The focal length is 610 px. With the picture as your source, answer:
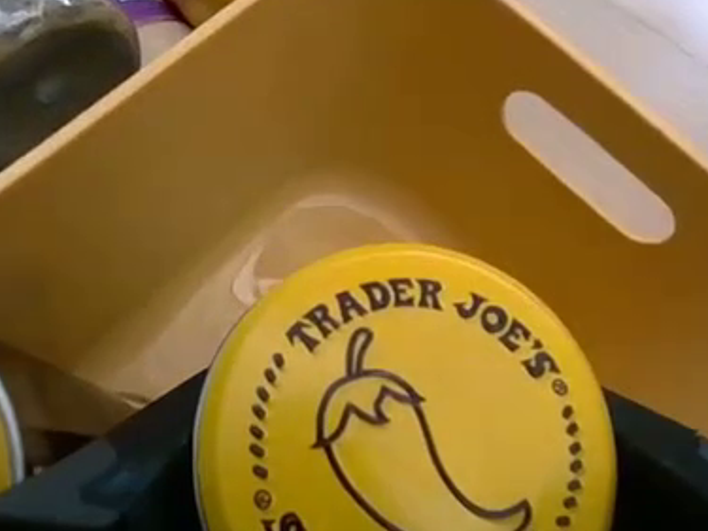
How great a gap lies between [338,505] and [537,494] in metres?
0.022

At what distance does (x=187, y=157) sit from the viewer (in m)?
0.131

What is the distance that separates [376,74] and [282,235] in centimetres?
5.3

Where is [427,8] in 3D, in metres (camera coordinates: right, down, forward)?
(0.016, -0.056, 0.137)

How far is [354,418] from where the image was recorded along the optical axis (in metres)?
0.065

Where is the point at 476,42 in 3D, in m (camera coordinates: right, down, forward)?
(0.027, -0.049, 0.138)

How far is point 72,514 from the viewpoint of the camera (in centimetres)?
5.5

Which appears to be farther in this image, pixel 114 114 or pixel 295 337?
pixel 114 114

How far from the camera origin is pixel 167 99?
11.4cm

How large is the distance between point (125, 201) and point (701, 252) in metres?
0.119

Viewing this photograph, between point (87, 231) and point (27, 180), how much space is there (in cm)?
2.2

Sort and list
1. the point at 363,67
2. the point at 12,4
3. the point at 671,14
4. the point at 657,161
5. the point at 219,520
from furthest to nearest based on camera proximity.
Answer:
the point at 671,14 → the point at 363,67 → the point at 657,161 → the point at 12,4 → the point at 219,520

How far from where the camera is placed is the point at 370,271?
0.071 meters

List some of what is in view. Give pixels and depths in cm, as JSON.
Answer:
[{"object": "yellow-lidded jar", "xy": [404, 439], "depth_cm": 6.6}, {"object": "yellow bin", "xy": [612, 267], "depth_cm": 14.6}]

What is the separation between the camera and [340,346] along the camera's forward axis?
0.068 meters

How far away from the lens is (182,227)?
0.147 metres

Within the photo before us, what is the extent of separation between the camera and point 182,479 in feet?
0.225

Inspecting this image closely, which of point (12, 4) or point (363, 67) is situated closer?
point (12, 4)
